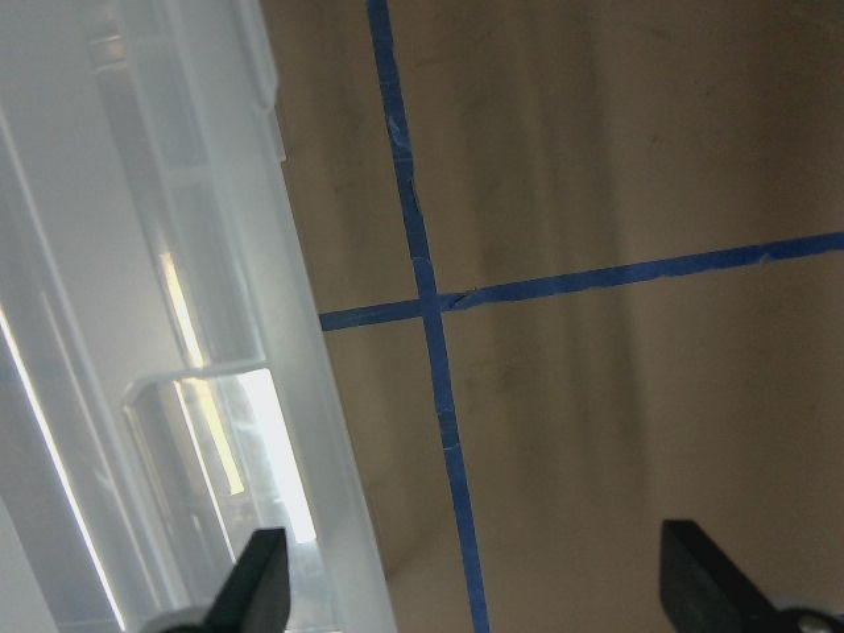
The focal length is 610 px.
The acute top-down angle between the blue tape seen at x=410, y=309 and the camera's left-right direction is 9°.
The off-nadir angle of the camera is 15°.
